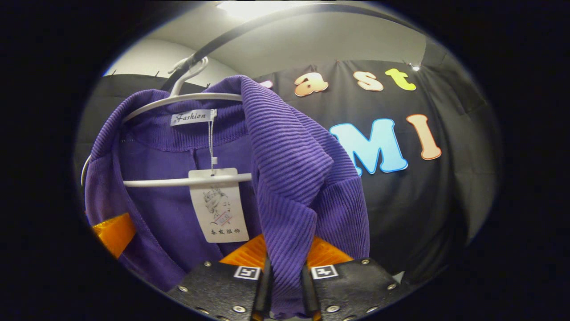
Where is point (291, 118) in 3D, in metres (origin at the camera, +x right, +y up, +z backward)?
(0.004, 0.040, -0.106)

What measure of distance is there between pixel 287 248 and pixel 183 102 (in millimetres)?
179

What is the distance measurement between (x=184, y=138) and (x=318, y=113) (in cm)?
73.0

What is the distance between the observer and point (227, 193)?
0.398 ft

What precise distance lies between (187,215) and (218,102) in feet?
0.455

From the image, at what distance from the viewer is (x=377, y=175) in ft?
1.762

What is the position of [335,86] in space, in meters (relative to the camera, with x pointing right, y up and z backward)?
(0.310, 0.556, -0.740)

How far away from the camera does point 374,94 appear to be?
24.88 inches

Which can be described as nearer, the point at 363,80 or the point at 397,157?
the point at 397,157

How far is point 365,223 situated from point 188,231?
197mm

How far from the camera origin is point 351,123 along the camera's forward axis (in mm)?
647

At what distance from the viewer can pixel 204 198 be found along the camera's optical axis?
0.376 feet

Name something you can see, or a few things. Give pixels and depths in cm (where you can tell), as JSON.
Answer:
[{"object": "paper tag", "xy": [217, 204], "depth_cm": 11.9}, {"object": "rail", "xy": [249, 24]}, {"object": "hanger", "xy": [189, 97]}]

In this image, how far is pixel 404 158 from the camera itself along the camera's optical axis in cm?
50.0

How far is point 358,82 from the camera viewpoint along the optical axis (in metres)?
0.691

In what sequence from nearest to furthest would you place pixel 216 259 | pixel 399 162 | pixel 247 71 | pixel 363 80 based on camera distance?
pixel 216 259
pixel 399 162
pixel 363 80
pixel 247 71

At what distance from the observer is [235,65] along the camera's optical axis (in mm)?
1745

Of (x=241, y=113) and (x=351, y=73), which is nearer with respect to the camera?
(x=241, y=113)
